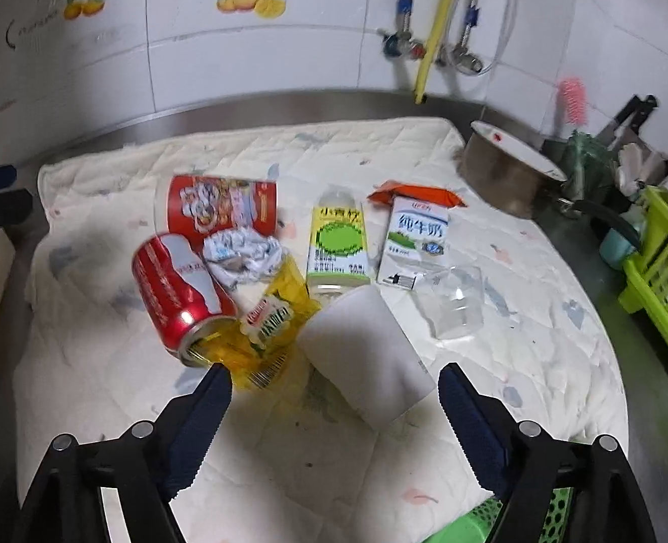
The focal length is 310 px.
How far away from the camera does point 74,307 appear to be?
9.57 inches

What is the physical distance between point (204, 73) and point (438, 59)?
16.13 inches

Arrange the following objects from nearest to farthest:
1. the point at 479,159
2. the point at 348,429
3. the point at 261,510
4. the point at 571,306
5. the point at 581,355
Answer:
the point at 261,510
the point at 348,429
the point at 581,355
the point at 571,306
the point at 479,159

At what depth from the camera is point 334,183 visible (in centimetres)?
43.4

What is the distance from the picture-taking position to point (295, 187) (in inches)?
16.33

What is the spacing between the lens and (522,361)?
24.8 centimetres

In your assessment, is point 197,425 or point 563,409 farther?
point 563,409

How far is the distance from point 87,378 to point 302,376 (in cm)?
19.6

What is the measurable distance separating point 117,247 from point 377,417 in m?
0.341

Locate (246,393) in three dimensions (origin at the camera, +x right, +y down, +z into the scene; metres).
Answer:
(-0.066, 0.092, 0.216)

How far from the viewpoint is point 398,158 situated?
0.513 meters

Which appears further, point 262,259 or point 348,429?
point 262,259

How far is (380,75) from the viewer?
45.9cm

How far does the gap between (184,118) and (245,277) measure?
27.4cm

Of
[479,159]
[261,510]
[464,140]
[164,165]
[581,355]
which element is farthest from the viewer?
[464,140]

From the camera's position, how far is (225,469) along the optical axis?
0.568 feet

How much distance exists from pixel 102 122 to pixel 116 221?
6.41 inches

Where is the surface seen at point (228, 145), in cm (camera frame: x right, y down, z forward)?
(-15.6, -18.9, 41.8)

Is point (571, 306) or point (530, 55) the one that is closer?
point (571, 306)

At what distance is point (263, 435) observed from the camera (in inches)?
7.63

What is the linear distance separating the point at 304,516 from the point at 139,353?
7.40 inches

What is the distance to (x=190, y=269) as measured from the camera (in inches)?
8.69

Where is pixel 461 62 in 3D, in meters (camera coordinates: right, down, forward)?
(0.228, -0.379, 0.432)
